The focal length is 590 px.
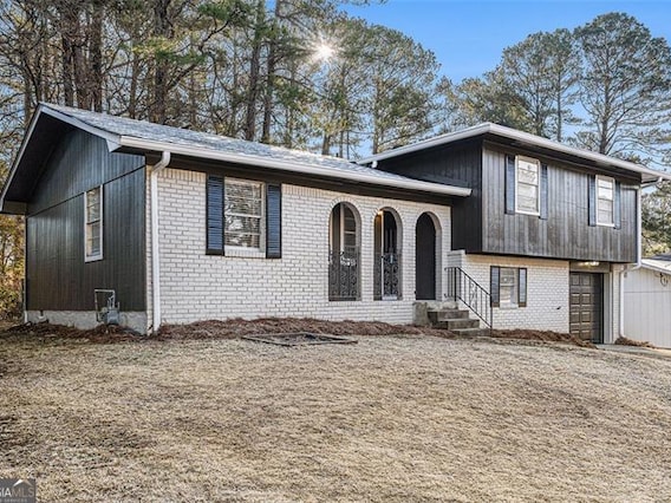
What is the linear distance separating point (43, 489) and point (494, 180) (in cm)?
1146

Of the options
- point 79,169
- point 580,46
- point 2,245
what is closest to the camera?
point 79,169

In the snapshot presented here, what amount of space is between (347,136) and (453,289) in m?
14.5

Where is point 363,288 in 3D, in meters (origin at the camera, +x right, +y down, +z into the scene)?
(0.56, 0.75, 11.90)

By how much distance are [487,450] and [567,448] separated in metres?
0.73

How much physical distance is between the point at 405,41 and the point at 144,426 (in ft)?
77.8

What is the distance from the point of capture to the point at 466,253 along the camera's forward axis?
1320cm

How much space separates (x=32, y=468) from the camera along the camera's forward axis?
11.9ft

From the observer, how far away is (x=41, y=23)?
14.1 m

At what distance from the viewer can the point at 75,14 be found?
14.6m

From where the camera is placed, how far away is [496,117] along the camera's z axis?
26.9 meters

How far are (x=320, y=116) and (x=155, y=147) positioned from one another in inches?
521

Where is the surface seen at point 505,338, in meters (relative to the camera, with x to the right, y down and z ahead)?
(3.46, 1.77, 12.04)

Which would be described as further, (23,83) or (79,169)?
(23,83)

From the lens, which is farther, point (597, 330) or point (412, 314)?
point (597, 330)

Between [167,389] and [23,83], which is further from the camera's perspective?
[23,83]

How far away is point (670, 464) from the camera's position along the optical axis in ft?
14.7

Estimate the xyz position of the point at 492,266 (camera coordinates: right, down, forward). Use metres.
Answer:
(3.69, 0.35, 13.91)

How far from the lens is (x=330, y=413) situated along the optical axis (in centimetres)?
493

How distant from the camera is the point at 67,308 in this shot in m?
12.4

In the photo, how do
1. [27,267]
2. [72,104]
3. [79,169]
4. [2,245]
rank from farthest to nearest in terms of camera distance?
[2,245] > [72,104] > [27,267] > [79,169]

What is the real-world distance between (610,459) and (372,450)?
184 centimetres

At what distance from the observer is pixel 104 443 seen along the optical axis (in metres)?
4.06
